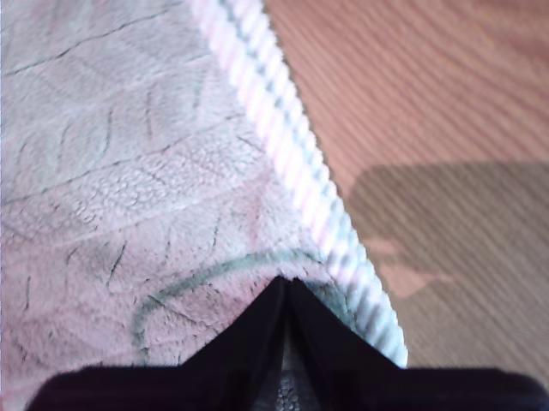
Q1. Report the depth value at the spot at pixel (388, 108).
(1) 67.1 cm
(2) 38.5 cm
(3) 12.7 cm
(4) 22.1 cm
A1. (3) 12.7 cm

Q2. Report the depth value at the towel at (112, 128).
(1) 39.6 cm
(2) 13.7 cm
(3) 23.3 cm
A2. (2) 13.7 cm

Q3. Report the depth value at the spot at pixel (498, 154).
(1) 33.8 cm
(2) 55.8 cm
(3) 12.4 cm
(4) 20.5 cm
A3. (3) 12.4 cm

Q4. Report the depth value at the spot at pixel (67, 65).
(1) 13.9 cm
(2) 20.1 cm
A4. (1) 13.9 cm

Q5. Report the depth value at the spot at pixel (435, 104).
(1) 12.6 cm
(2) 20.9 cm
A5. (1) 12.6 cm

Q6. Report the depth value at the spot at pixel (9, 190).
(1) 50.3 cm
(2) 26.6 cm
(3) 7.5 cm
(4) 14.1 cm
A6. (4) 14.1 cm

